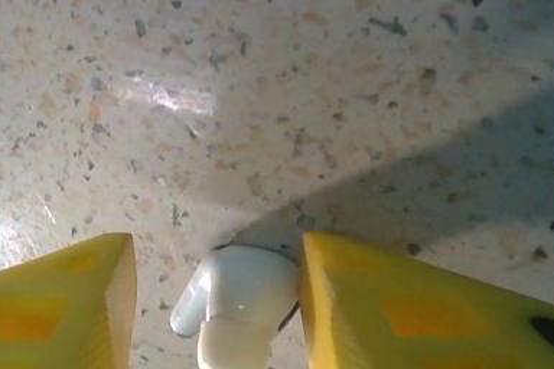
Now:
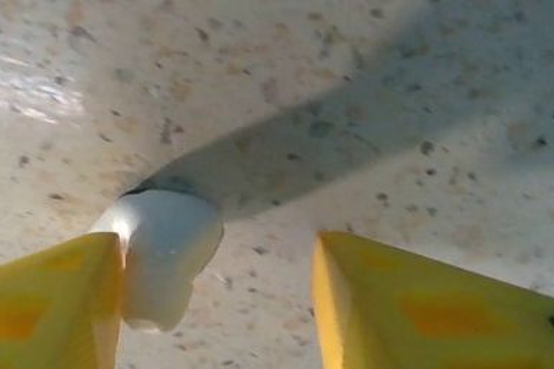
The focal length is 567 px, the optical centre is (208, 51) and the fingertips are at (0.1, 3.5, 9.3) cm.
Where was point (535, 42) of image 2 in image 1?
[510, 148]
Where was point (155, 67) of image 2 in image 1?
[158, 159]
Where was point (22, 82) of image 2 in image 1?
[64, 167]
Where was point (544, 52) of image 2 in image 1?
[522, 159]
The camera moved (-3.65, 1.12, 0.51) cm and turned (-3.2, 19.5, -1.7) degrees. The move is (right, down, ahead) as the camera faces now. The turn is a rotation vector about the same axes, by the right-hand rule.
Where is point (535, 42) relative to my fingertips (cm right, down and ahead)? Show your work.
In image 1: (510, 148)
Lens distortion: small
Corrected for the turn = (510, 148) rotated by (3.2, -19.5, 1.7) degrees = (290, 112)
Disparity in x = 290 - 535 = -245 px
Pixels from centre = 290 - 208 = 82 px
Depth = (focal length * move right - pixels from centre * move ahead) / disparity = (567 * (-3.65) - 82 * 0.51) / (-245) = (-2069.55 - 41.82) / (-245) = -2111.37 / (-245) = 8.6 cm
Right of the camera = (x - centre x) * depth / focal length = (535 - 208) * 8.6 / 567 = 5.0 cm
Down from the camera = (y - centre y) * depth / focal length = (42 - 51) * 8.6 / 567 = -0.1 cm
Offset = (right, down, depth) - fingertips = (5.0, -0.1, 8.6) - (0.1, 3.5, 9.3) = (4.9, -3.6, -0.7) cm
Would closing now pinch that exact spot? no
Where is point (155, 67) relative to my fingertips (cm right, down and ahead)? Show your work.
In image 1: (158, 159)
Lens distortion: small
Corrected for the turn = (158, 159) rotated by (3.2, -19.5, 1.7) degrees = (-52, 130)
Disparity in x = -52 - 155 = -207 px
Pixels from centre = -52 - 208 = -260 px
Depth = (focal length * move right - pixels from centre * move ahead) / disparity = (567 * (-3.65) - (-260) * 0.51) / (-207) = (-2069.55 - (-132.6)) / (-207) = -1936.95 / (-207) = 9.4 cm
Right of the camera = (x - centre x) * depth / focal length = (155 - 208) * 9.4 / 567 = -0.9 cm
Down from the camera = (y - centre y) * depth / focal length = (67 - 51) * 9.4 / 567 = 0.3 cm
Offset = (right, down, depth) - fingertips = (-0.9, 0.3, 9.4) - (0.1, 3.5, 9.3) = (-1.0, -3.2, 0.1) cm
Would closing now pinch that exact spot? no
